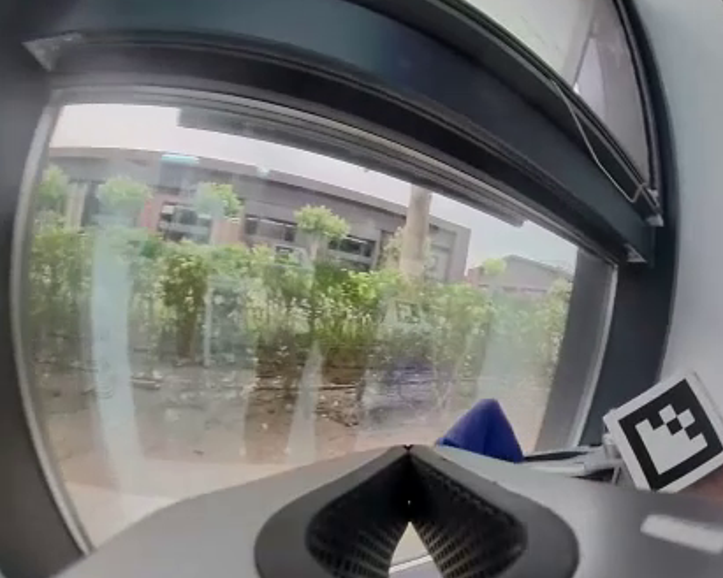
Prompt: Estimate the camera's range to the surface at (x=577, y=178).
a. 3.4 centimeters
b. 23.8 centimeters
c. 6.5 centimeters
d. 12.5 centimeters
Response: b

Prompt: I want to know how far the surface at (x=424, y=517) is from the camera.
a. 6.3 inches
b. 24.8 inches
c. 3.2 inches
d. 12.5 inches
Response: c

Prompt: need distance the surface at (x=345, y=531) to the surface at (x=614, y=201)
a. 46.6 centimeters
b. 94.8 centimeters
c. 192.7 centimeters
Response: a

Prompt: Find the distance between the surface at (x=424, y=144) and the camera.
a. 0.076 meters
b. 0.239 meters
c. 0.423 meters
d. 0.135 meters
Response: b

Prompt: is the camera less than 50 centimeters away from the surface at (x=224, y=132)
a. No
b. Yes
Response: b

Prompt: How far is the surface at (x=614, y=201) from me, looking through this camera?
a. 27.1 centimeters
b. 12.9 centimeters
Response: a

